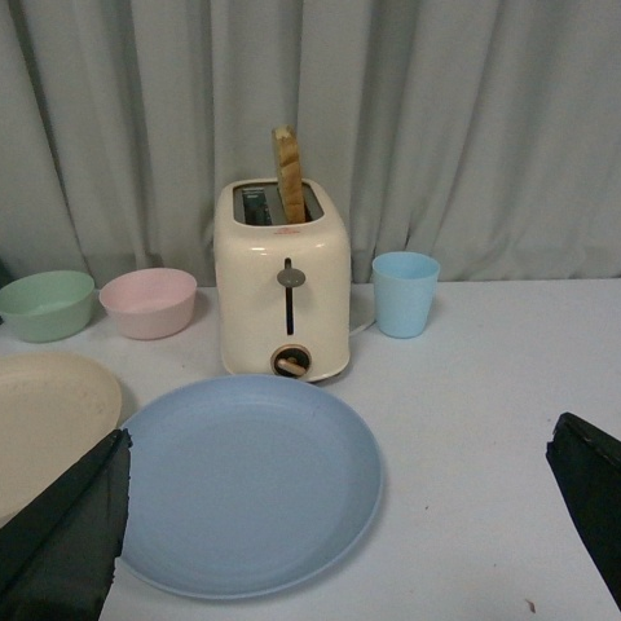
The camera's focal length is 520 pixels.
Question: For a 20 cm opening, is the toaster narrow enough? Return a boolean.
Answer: True

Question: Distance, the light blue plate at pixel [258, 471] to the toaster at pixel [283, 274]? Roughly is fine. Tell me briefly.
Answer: Around 17 cm, point to point.

